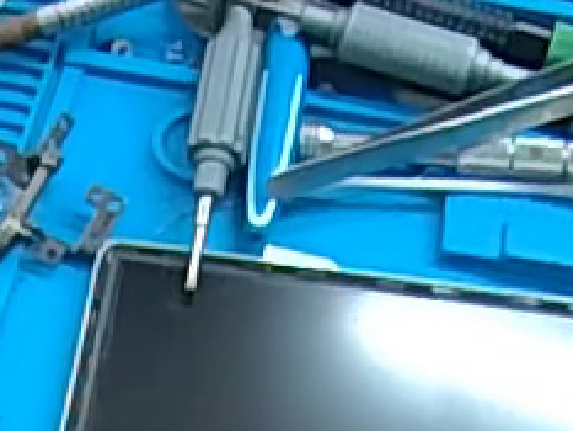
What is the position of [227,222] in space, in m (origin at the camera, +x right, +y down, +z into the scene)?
(-0.015, 0.002, 0.347)

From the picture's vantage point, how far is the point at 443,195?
0.358m

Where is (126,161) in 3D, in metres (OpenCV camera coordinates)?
(-0.042, -0.014, 0.358)

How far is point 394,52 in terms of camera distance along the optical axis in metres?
0.362

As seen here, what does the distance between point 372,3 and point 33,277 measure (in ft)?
0.384

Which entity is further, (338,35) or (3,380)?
(338,35)

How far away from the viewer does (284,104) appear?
1.176ft

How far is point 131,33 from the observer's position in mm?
383

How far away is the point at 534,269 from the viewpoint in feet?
1.127

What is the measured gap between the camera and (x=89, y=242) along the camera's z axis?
336 millimetres

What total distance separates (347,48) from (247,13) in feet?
0.097

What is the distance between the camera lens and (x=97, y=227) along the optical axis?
0.338 m

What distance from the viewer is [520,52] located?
37.1 cm

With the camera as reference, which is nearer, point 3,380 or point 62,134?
point 3,380

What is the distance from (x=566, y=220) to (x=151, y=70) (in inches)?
4.67

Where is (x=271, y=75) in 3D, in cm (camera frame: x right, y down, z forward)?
(-0.4, -3.7, 36.3)

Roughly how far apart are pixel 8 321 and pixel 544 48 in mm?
159

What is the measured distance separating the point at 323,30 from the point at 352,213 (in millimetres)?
50

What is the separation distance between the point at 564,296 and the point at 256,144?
0.280 feet

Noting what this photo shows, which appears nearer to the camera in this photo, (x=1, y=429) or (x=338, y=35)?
(x=1, y=429)

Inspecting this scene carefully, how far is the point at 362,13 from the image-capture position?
0.363 metres
